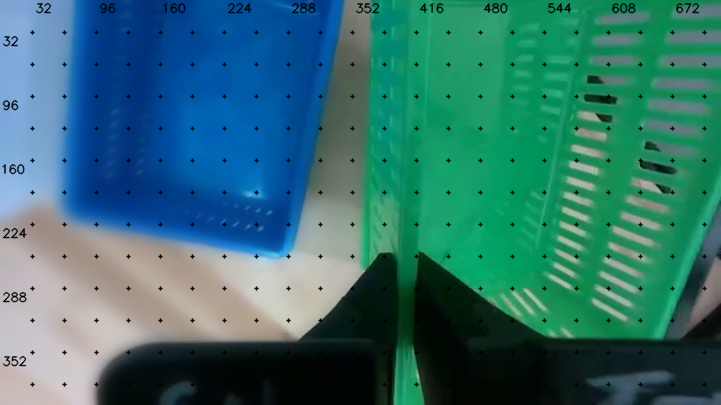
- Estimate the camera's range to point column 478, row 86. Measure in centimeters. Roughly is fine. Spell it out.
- Twenty-two centimetres.
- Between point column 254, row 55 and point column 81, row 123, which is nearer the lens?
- Point column 81, row 123.
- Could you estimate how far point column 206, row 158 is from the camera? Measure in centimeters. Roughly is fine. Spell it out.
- Twenty-four centimetres.
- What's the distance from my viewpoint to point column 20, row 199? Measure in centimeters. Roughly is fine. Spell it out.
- Twenty-five centimetres.
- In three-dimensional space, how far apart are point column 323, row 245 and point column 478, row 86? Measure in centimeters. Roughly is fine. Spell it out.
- Fifteen centimetres.
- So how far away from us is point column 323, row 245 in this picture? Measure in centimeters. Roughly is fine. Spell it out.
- Twenty-seven centimetres.
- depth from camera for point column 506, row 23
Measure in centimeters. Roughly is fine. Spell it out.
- Twenty-two centimetres.
